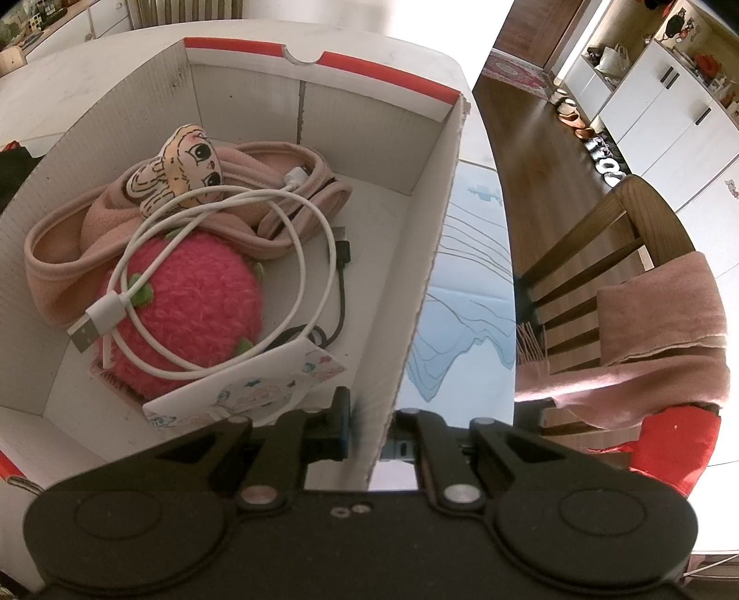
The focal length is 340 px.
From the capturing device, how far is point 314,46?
355 millimetres

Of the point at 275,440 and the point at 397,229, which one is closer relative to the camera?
the point at 275,440

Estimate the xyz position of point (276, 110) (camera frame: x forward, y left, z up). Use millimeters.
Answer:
(214, 66, 150)

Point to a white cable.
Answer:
(222, 217)

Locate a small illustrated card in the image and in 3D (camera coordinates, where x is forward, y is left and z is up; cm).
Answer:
[259,383], at (12.6, 4.1, -2.6)

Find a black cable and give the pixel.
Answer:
(339, 285)

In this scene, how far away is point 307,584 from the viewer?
0.116ft

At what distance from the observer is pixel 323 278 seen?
225mm

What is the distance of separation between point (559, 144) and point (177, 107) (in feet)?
7.207

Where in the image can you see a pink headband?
[60, 259]

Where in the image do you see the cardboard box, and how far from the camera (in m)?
(429, 259), 0.115 m

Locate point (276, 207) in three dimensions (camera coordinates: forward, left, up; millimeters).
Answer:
(182, 51, 60)

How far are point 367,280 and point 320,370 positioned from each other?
0.102m

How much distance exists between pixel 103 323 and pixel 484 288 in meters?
0.249

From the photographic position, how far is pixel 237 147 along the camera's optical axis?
0.202 meters

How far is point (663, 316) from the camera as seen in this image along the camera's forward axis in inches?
13.49

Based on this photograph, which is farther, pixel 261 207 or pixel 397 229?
pixel 397 229

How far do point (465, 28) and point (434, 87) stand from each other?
1108mm

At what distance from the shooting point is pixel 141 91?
15.6 cm

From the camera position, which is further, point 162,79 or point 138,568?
point 162,79

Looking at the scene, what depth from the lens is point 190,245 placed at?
0.470ft

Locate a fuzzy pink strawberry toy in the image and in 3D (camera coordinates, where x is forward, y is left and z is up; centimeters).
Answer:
(199, 300), at (13.7, 7.3, 0.6)

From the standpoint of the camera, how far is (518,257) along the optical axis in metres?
1.250
